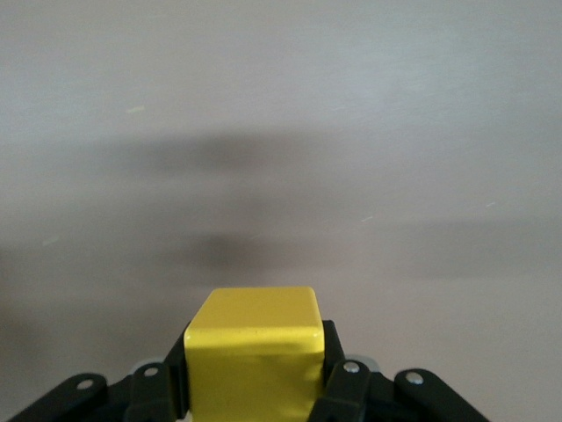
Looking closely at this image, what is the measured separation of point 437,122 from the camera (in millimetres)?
266

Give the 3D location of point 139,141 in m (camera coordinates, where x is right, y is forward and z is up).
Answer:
(-0.123, 0.289, 0.061)

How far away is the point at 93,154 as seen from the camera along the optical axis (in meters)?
0.295

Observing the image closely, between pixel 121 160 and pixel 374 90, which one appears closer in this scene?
pixel 374 90

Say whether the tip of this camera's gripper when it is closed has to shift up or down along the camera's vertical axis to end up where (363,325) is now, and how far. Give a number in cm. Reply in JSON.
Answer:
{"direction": "down", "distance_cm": 4.7}

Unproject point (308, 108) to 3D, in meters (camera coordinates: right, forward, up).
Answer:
(0.020, 0.271, 0.083)

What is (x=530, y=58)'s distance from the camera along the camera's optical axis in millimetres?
250

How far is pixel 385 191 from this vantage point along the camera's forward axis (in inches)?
11.15

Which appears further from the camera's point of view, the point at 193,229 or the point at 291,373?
the point at 193,229

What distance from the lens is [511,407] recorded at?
1.088 ft

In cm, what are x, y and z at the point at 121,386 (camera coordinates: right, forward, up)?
(-5.4, 11.3, -5.8)

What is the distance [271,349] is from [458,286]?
244 millimetres

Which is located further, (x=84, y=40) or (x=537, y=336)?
(x=537, y=336)

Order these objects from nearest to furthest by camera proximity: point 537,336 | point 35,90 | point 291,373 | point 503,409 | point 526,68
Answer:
point 291,373, point 526,68, point 35,90, point 537,336, point 503,409

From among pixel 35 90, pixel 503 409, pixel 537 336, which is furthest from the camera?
pixel 503 409

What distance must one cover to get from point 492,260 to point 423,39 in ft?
0.631

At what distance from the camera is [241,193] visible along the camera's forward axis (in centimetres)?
29.5

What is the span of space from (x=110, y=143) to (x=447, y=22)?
28.5 cm

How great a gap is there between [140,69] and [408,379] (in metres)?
0.283

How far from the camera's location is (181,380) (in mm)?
121

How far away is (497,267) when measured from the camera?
29.5cm

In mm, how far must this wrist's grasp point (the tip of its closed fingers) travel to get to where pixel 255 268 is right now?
150

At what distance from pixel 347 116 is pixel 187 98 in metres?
0.130

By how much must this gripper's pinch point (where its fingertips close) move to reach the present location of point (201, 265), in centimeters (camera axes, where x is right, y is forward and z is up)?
(-6.5, 15.2, 1.0)

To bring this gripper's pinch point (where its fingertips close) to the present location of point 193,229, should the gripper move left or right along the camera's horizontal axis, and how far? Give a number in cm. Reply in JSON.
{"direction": "left", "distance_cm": 7.0}

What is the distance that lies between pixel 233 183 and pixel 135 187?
0.289 ft

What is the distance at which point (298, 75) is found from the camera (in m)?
0.265
